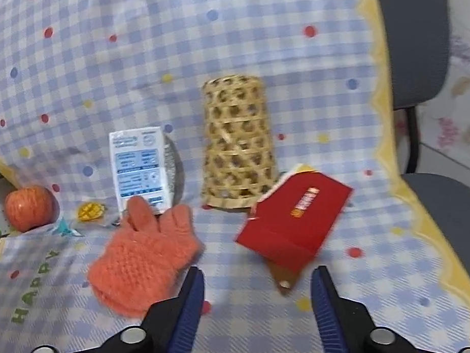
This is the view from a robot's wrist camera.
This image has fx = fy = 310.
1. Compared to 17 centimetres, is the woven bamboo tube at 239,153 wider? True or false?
false
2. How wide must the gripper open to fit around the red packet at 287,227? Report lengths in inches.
The red packet at 287,227: about 3.0 inches.
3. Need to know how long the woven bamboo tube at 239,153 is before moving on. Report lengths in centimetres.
Probably 13.8 centimetres.
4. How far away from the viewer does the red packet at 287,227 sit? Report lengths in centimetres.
Close to 30.2 centimetres.
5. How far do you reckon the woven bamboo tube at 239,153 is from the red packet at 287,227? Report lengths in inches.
They're about 3.5 inches apart.
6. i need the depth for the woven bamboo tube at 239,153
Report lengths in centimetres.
Its depth is about 31.8 centimetres.
